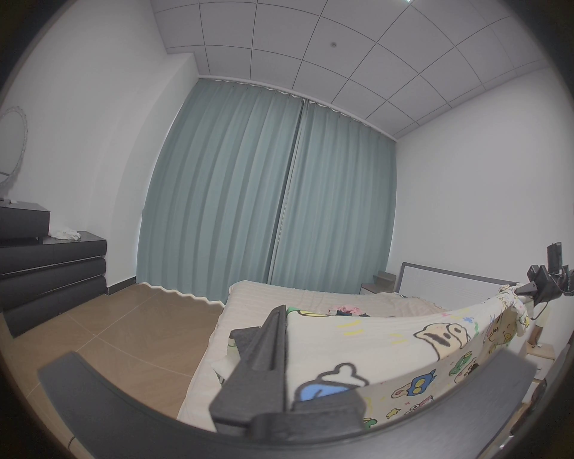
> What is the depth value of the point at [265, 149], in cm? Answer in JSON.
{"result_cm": 172.6}
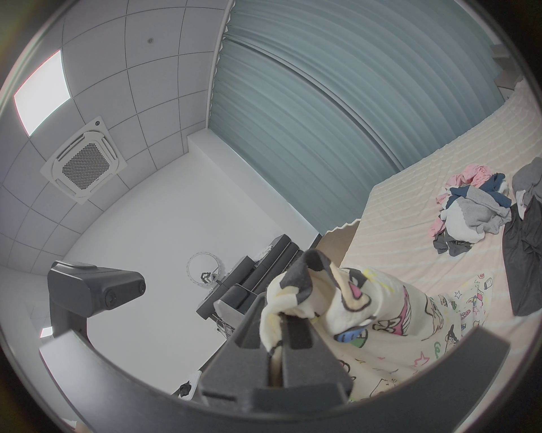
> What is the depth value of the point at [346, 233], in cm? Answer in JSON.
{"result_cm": 189.9}
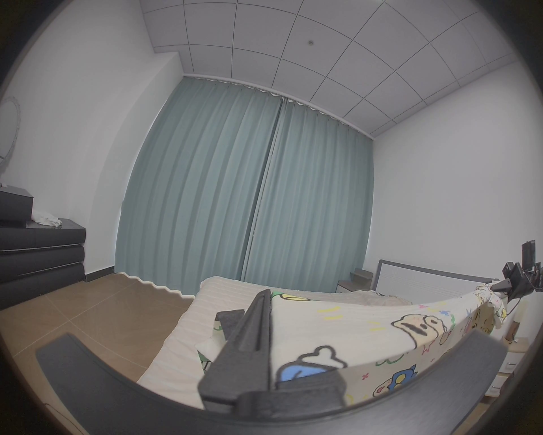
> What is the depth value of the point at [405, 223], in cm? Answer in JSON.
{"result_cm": 140.7}
